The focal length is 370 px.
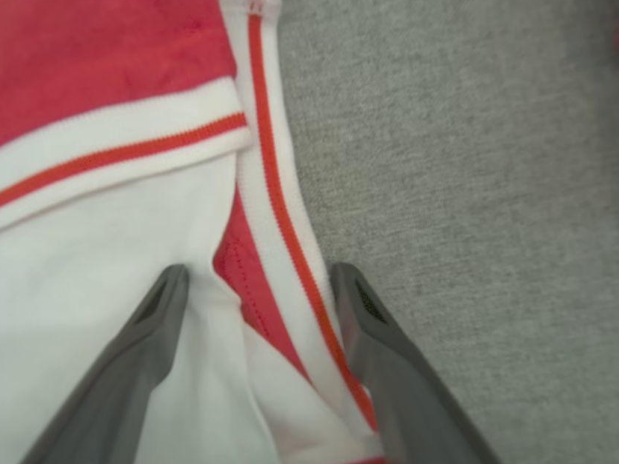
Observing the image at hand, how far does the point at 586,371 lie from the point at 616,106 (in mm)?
67

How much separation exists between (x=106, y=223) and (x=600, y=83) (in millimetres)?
132

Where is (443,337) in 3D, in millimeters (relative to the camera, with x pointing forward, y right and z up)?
(96, 32, -26)

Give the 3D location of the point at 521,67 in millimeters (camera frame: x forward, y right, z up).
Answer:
(102, 53, 41)

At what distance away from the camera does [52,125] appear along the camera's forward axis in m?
0.09

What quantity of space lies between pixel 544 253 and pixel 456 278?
0.074 feet

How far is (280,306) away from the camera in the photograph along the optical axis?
0.304 ft

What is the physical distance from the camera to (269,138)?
92mm

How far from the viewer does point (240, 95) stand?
0.09m

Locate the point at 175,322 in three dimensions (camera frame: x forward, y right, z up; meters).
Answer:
(0.081, -0.031, -0.021)

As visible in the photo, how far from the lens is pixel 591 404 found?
0.10 metres

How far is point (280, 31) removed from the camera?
97 mm

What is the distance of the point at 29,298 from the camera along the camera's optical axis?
0.282 ft

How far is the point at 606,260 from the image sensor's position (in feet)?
0.33

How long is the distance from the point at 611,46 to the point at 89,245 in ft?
0.47

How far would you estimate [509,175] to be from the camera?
100 millimetres
